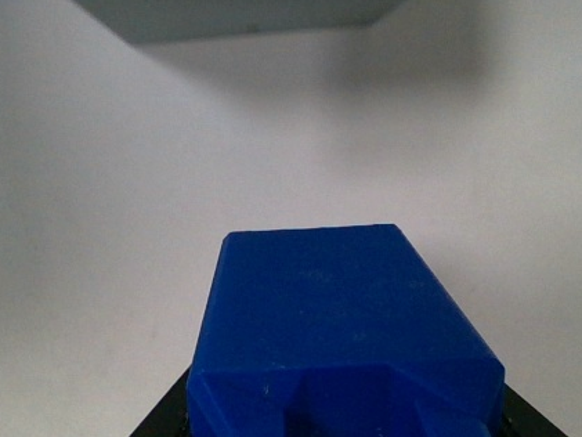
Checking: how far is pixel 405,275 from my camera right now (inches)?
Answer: 3.9in
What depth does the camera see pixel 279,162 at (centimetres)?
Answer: 22.1cm
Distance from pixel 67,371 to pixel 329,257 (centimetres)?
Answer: 16.0cm
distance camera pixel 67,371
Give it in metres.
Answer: 0.220m
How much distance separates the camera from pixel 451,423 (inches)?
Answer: 2.7in
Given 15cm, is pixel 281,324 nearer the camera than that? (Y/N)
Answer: Y
